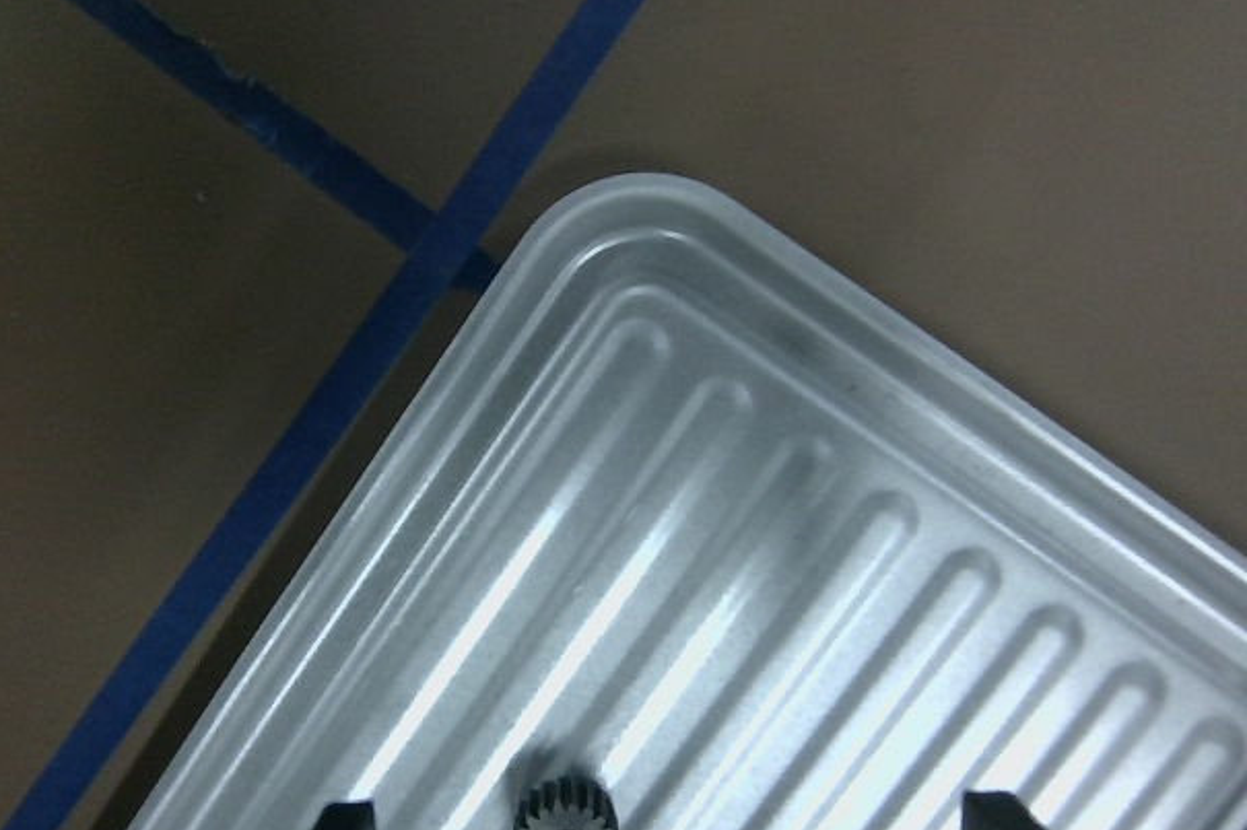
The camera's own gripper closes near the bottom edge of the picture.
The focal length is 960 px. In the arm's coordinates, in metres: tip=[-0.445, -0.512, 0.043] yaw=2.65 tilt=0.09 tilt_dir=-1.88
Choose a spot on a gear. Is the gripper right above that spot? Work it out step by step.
Gear: at (567, 828)
Spot straight below the gripper: (653, 753)
Error right in the image: about -0.017 m
Error up in the image: about -0.010 m
Image right, in the arm's axes = (cos(yaw), sin(yaw)) = (cos(2.65), sin(2.65)) = (-0.882, 0.472)
Image up, in the arm's axes = (-sin(yaw), cos(yaw)) = (-0.472, -0.882)
Move = error right * image right + error up * image up = -0.017 * (-0.882, 0.472) + (-0.010) * (-0.472, -0.882) = (0.020, 0.001) m
Goal = tip + move = (-0.445, -0.512) + (0.020, 0.001) = (-0.425, -0.511) m
Distance to move = sqrt(0.020^2 + 0.001^2) = 0.02002 m
Lined up (within 0.02 m)? 0.02002 >= 0.02, so no
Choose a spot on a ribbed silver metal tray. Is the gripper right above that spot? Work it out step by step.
Ribbed silver metal tray: at (699, 536)
Spot straight below the gripper: (653, 753)
Error right in the image: about 0.010 m
Error up in the image: about 0.045 m
Image right, in the arm's axes = (cos(yaw), sin(yaw)) = (cos(2.65), sin(2.65)) = (-0.882, 0.472)
Image up, in the arm's axes = (-sin(yaw), cos(yaw)) = (-0.472, -0.882)
Move = error right * image right + error up * image up = 0.010 * (-0.882, 0.472) + 0.045 * (-0.472, -0.882) = (-0.030, -0.035) m
Goal = tip + move = (-0.445, -0.512) + (-0.030, -0.035) = (-0.475, -0.547) m
Distance to move = sqrt((-0.030)^2 + (-0.035)^2) = 0.046 m
Lined up (within 0.02 m)? 0.046 >= 0.02, so no
